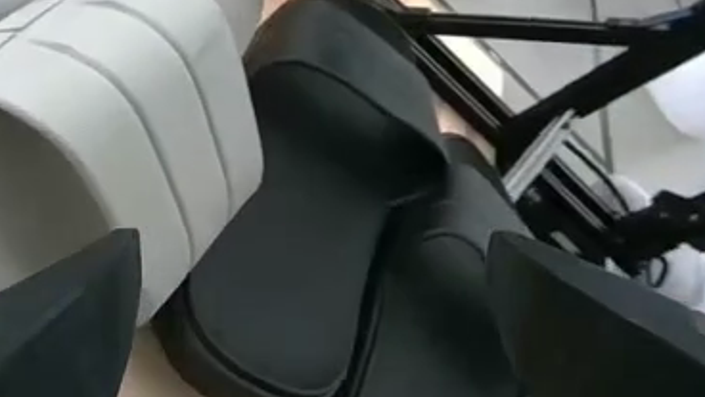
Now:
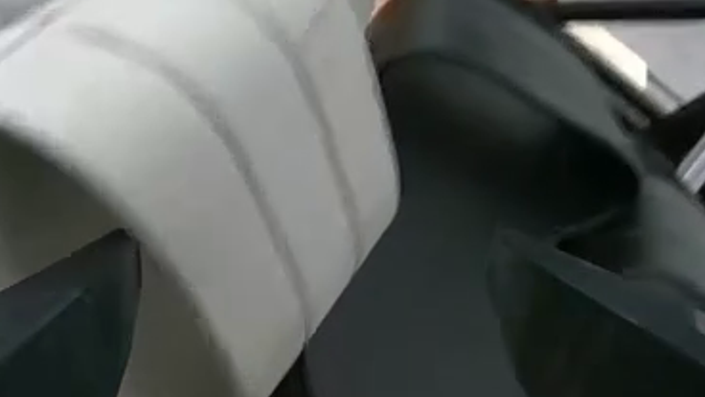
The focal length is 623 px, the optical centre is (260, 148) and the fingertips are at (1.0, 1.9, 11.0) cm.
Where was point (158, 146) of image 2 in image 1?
[97, 130]
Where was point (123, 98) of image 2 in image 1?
[80, 93]
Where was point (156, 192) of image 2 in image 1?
[102, 159]
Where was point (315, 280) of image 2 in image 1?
[198, 228]
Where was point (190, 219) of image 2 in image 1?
[123, 178]
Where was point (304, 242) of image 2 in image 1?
[192, 201]
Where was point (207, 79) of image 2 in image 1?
[130, 86]
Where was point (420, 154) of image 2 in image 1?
[290, 136]
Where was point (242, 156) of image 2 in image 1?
[155, 139]
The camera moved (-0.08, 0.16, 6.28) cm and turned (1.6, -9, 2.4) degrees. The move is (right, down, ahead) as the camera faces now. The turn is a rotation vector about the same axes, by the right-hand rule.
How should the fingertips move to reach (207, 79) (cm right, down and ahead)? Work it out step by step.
Match in image 1: (130, 86)
Lens distortion: small
With the camera's turn undone = (130, 86) rotated by (-1.6, 9, -2.4) degrees = (228, 108)
Disparity in y = 108 − 79 = 29 px
Pixels from centre = 108 − 148 = -40 px
Depth = (focal length × move down − pixels from centre × move ahead) ÷ disparity = (623 × 0.16 − (-40) × 6.28) ÷ 29 = (99.68 − (-251.2)) ÷ 29 = 350.88 ÷ 29 = 12.1 cm
Right of the camera = (x − centre x) × depth ÷ focal length = (207 − 260) × 12.1 ÷ 623 = -1.0 cm
Down from the camera = (y − centre y) × depth ÷ focal length = (79 − 148) × 12.1 ÷ 623 = -1.3 cm
From the fingertips = (right, down, depth) − fingertips = (-1.0, -1.3, 12.1) − (1.0, 1.9, 11.0) = (-2.0, -3.2, 1.1) cm
If I closed now, would that point be between the fingertips? no
